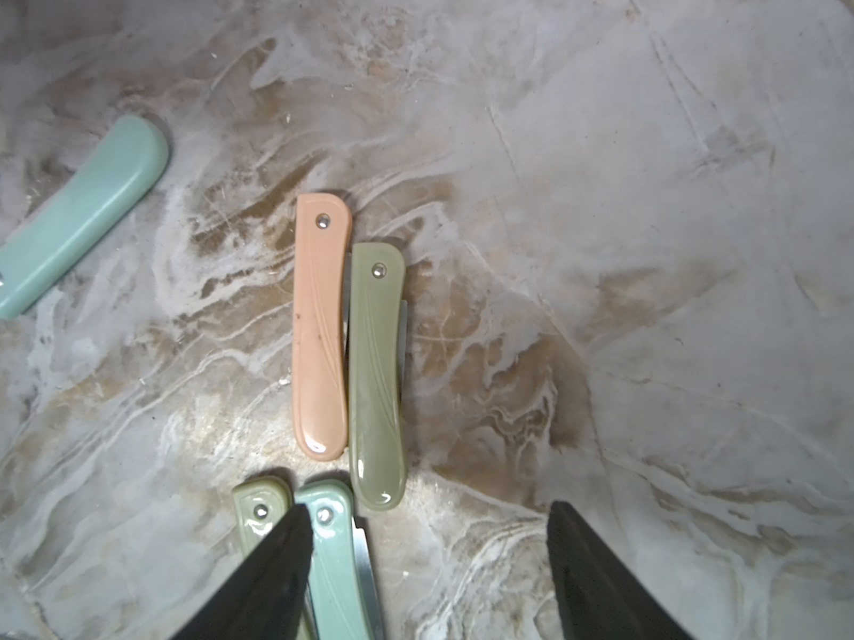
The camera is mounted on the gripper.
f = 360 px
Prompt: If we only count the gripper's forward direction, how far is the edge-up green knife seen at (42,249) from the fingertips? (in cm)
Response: 8.5 cm

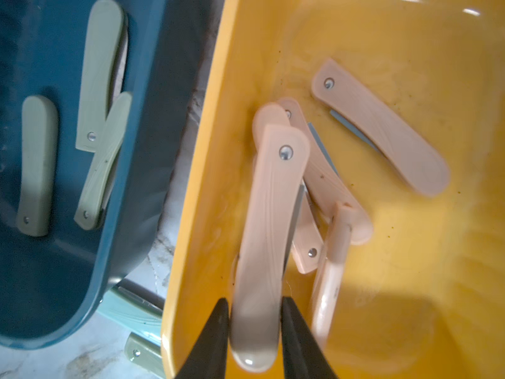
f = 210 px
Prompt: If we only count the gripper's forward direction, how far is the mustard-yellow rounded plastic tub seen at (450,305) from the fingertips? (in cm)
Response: 2.2 cm

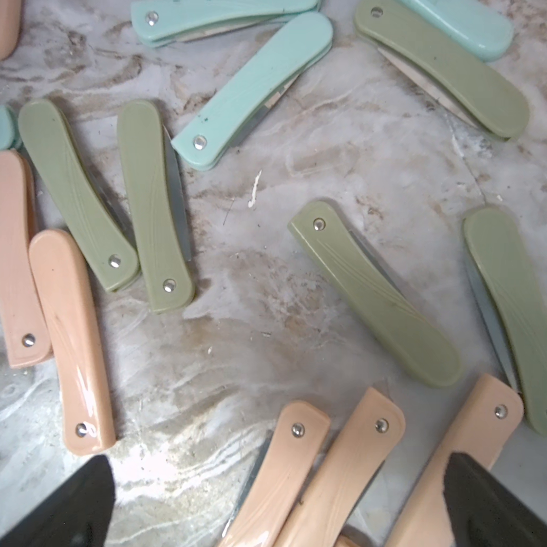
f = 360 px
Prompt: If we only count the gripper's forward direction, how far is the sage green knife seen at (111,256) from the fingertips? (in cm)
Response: 9.2 cm

